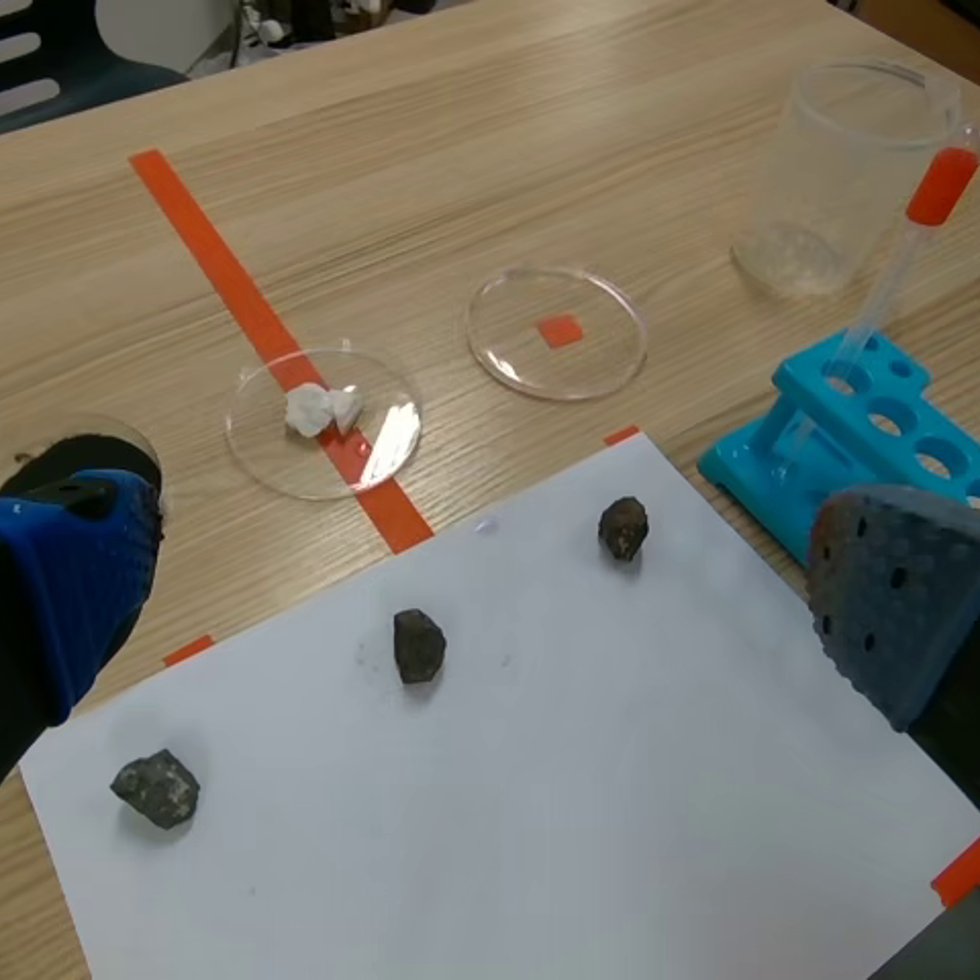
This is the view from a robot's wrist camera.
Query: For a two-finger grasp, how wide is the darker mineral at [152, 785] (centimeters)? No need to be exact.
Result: 3 centimeters
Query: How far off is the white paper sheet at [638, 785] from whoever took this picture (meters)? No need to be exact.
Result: 0.28 meters
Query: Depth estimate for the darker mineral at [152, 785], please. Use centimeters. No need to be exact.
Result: 26 centimeters
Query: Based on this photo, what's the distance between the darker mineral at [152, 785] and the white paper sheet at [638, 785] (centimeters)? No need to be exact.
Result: 17 centimeters
